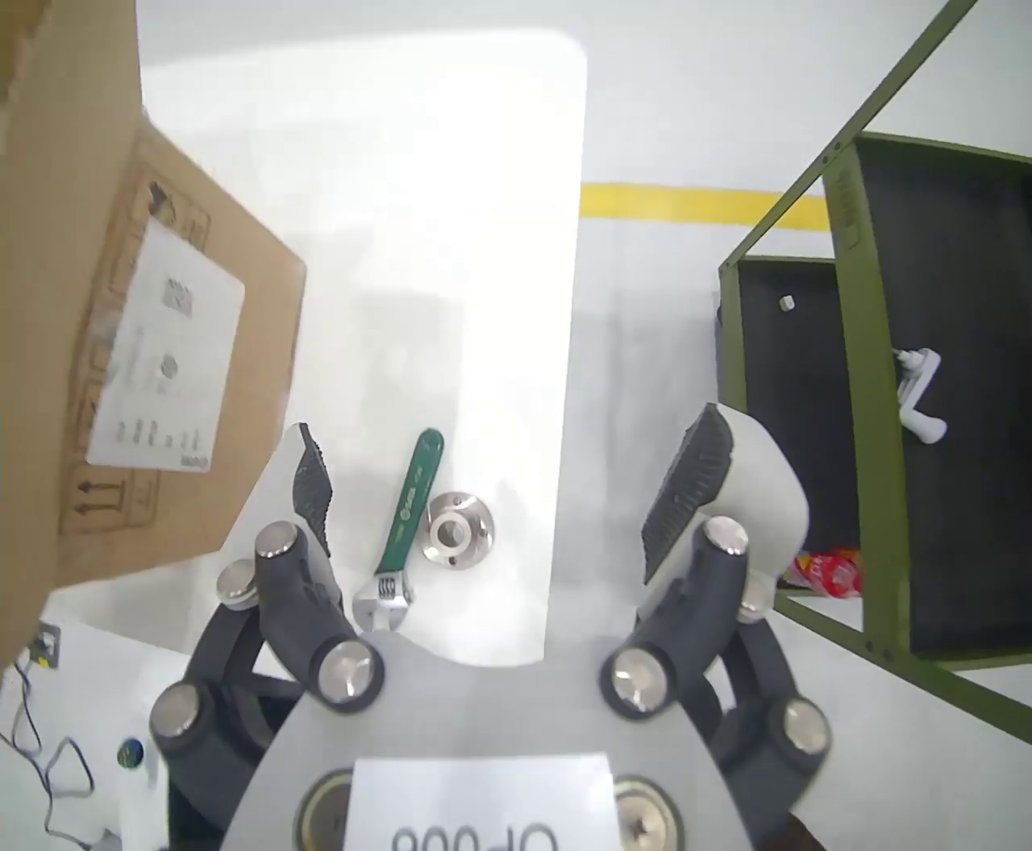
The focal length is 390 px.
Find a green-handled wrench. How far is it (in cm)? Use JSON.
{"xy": [409, 516], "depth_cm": 28.6}
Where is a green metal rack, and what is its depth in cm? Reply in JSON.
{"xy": [871, 404], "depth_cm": 43.1}
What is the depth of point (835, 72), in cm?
103.7
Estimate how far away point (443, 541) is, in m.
0.29
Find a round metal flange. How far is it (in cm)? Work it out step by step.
Location: (459, 530)
Edge pixels: (448, 567), (465, 492)
Apparent size = sqrt((465 - 448)^2 + (567 - 492)^2) = 77 px
Actual size: about 5.6 cm
Depth = focal length * actual size / apparent size = 390 * 5.6 / 77 = 28.4 cm
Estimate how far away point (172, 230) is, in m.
0.21
